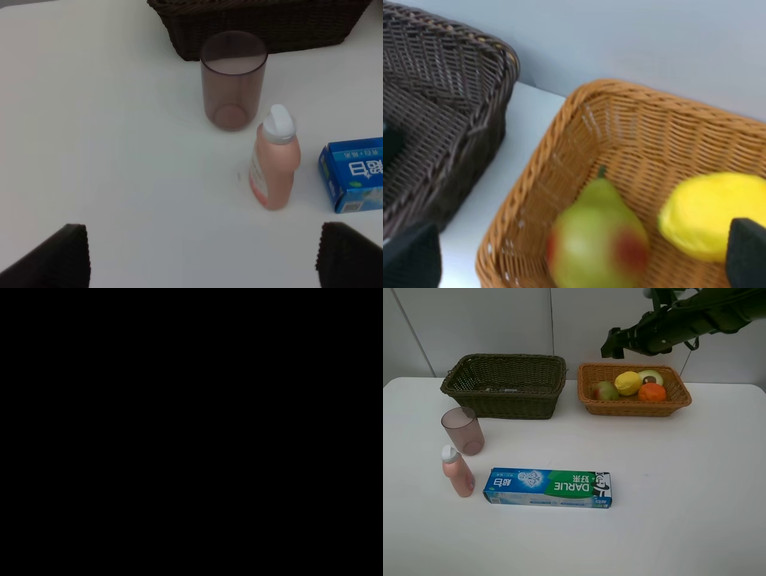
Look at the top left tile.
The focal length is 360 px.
Range to the bottle at pixel [274, 162]? Tell me briefly.
=> It's about 318 mm away.
will need to grip the bottle at pixel [274, 162], how wide is it
Tell me briefly.
=> Probably around 46 mm.
